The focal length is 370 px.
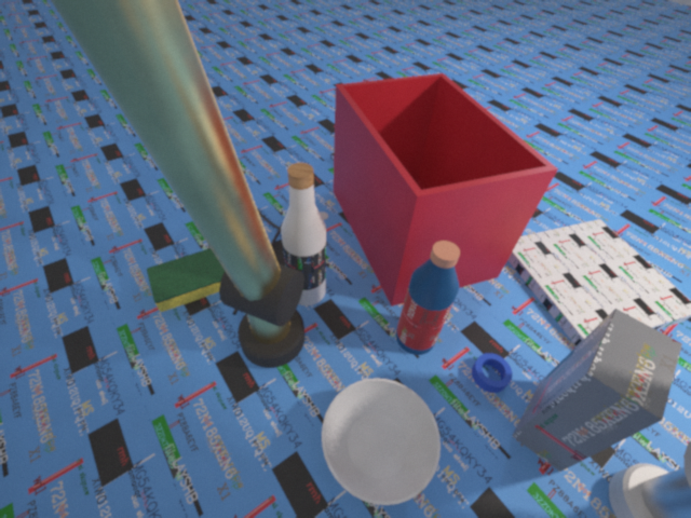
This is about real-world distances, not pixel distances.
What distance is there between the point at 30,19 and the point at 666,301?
205.3 centimetres

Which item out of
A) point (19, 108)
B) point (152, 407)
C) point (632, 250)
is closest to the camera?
point (152, 407)

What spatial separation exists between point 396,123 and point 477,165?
6.97 inches

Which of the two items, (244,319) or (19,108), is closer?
(244,319)

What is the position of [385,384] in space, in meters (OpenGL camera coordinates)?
(0.051, -0.158, -0.469)

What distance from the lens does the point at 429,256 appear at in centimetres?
52.3

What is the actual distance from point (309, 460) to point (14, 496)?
12.48 inches

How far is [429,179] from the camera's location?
76.9 cm

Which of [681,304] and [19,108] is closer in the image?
[681,304]

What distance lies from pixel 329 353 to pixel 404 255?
17.5 centimetres

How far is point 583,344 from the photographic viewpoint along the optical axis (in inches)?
16.30

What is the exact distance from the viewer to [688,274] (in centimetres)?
66.4

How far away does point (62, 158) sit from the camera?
81.3 centimetres

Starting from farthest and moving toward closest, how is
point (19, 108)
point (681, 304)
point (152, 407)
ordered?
point (19, 108)
point (681, 304)
point (152, 407)

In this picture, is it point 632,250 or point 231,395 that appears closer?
point 231,395

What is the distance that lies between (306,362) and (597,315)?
0.444 meters

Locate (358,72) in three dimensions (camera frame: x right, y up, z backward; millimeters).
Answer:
(43, 587, -1179)

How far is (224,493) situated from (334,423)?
140 mm

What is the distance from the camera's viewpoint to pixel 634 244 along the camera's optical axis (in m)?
0.710

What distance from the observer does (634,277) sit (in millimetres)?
623

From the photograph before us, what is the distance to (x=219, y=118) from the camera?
0.797 feet

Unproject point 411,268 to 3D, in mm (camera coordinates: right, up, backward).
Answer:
(94, -13, -530)

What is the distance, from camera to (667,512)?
0.370 metres
